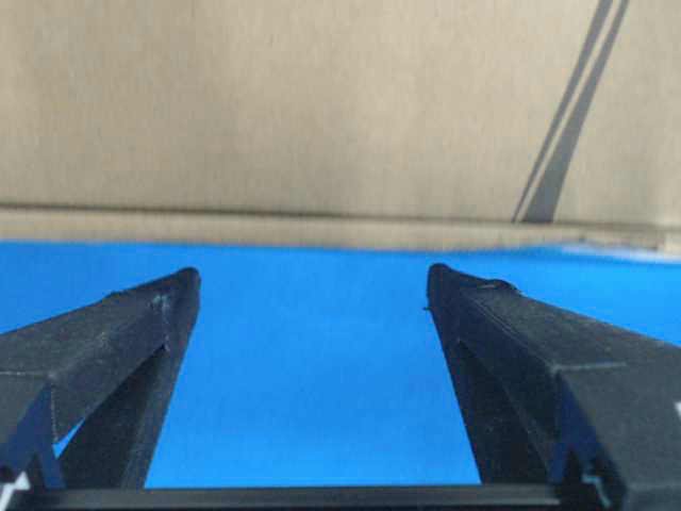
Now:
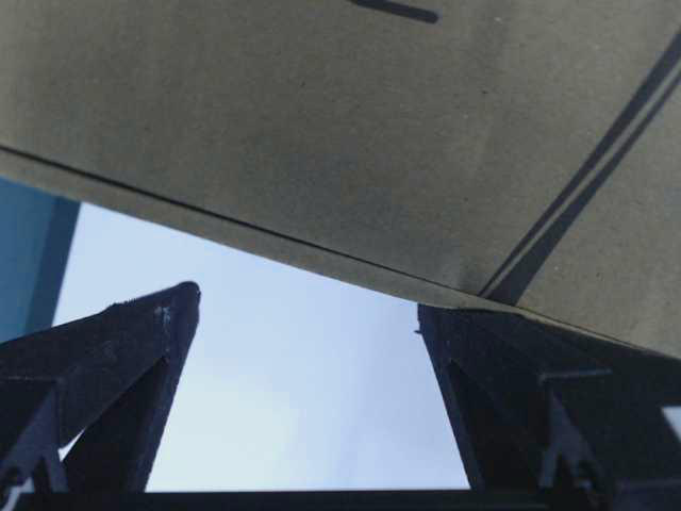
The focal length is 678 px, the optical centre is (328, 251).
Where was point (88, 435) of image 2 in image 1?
on the gripper
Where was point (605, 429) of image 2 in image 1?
on the gripper
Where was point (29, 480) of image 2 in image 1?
on the gripper
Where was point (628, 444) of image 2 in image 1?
on the gripper
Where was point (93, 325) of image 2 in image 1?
on the gripper
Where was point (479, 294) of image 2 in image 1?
moved
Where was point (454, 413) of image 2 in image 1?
on the gripper
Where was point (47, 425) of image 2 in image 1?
on the gripper
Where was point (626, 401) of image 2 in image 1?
on the gripper
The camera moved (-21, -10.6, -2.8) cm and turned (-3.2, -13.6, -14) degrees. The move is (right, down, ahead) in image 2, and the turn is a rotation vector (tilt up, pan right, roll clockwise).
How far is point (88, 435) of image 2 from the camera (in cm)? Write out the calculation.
Same point in image 1: it moves with the camera, so can't triangulate
Depth by eye ~ 12.8 cm
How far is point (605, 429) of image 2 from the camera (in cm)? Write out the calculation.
Same point in image 1: it moves with the camera, so can't triangulate
Depth by eye ~ 8.8 cm
